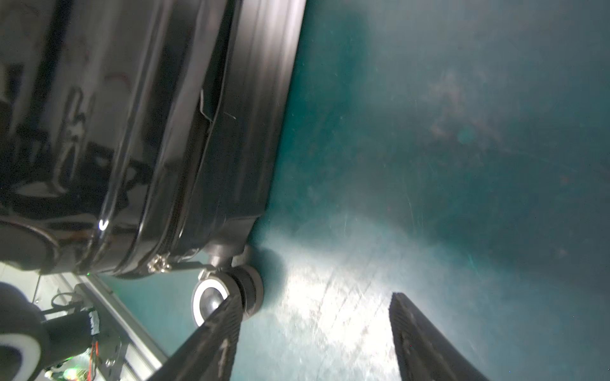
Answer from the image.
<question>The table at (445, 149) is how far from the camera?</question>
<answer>~0.182 m</answer>
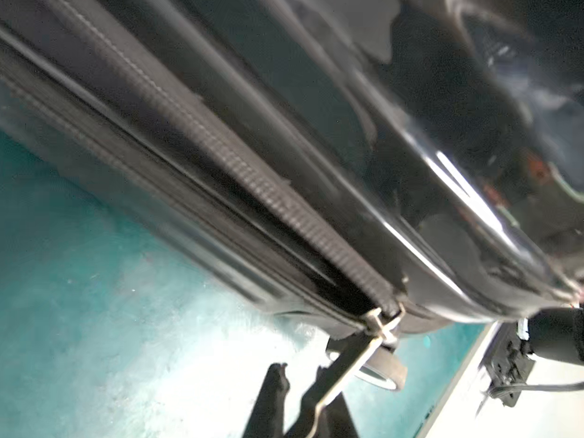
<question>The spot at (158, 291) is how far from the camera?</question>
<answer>~0.213 m</answer>
